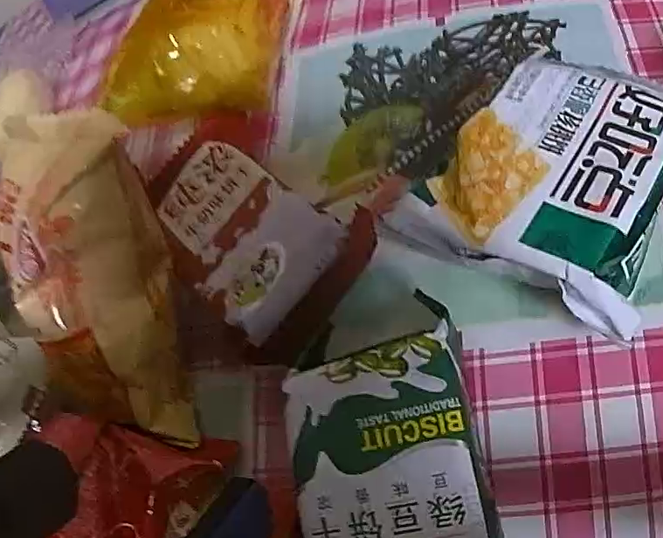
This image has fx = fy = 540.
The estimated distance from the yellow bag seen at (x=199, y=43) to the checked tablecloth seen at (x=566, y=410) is 15 cm.
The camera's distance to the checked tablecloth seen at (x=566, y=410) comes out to 12 cm.
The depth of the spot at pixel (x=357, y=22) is 20 cm.
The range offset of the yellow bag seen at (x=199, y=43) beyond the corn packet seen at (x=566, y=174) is 4 cm.
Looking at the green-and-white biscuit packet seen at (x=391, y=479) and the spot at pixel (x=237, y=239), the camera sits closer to the green-and-white biscuit packet seen at (x=391, y=479).
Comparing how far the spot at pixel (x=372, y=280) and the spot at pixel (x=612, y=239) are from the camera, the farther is the spot at pixel (x=372, y=280).
